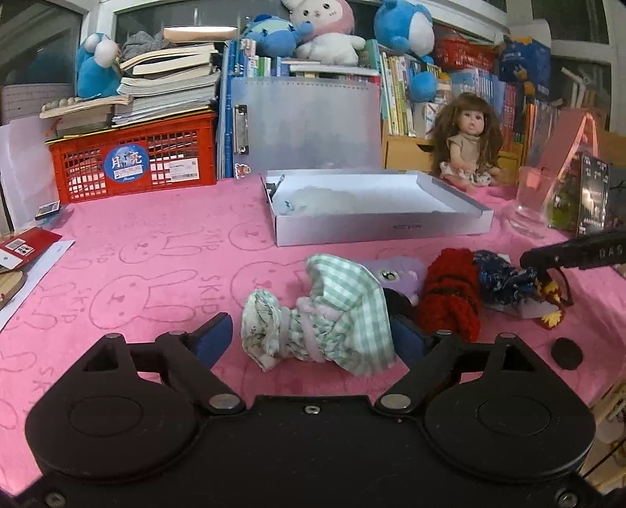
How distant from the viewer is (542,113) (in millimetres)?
628

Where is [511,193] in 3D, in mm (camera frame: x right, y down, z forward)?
(461, -121, 553)

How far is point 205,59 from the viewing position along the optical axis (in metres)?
0.43

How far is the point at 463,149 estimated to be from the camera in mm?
577

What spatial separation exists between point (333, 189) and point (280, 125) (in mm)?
183

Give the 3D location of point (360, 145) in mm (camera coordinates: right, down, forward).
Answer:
(105, -220, 603)

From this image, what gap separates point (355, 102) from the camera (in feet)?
1.86

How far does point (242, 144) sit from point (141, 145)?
0.21 m

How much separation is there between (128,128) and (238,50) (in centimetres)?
26.0

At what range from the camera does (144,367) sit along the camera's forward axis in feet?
0.26

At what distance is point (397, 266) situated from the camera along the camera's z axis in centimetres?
20.8

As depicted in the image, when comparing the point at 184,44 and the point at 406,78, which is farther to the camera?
the point at 406,78

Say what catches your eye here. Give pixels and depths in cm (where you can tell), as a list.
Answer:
- grey folder (308, 125): 56.6 cm
- red crate (132, 164): 48.9 cm
- dark blue floral pouch (500, 277): 19.7 cm
- purple plush (395, 273): 20.1 cm
- small black disc (567, 353)

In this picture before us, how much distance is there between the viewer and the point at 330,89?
548 mm

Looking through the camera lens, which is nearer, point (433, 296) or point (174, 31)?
point (433, 296)

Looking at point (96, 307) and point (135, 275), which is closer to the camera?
point (96, 307)

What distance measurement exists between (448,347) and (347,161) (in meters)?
0.57

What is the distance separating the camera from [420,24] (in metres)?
0.55
